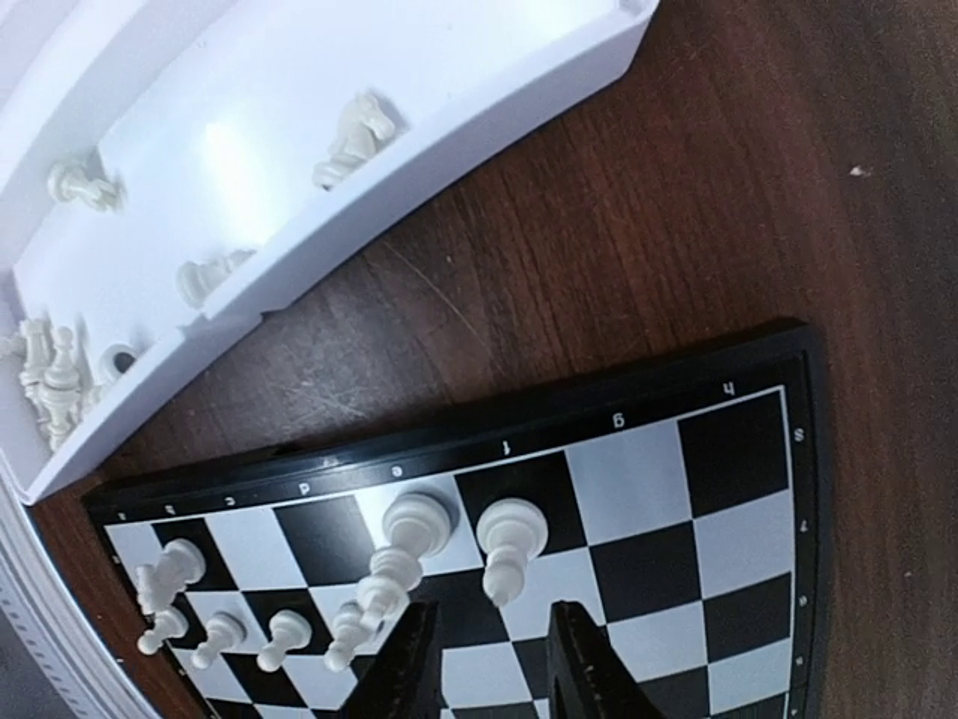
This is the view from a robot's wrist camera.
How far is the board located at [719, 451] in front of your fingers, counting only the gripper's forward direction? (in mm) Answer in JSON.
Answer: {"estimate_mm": 46}
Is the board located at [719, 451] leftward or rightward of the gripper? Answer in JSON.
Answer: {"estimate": "right"}
